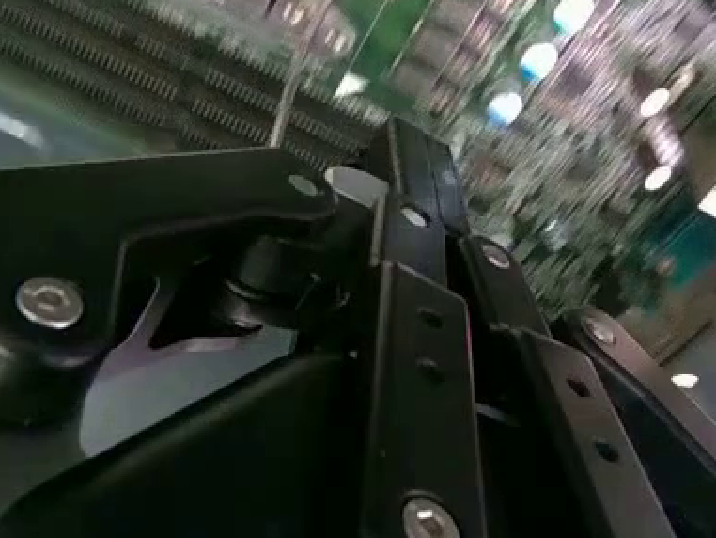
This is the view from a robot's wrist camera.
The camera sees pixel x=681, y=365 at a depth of 196 mm.
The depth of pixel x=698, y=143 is 187 mm.
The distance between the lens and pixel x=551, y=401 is 93 mm.
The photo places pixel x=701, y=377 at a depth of 188 mm.
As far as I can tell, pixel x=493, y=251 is 132 mm from the camera.
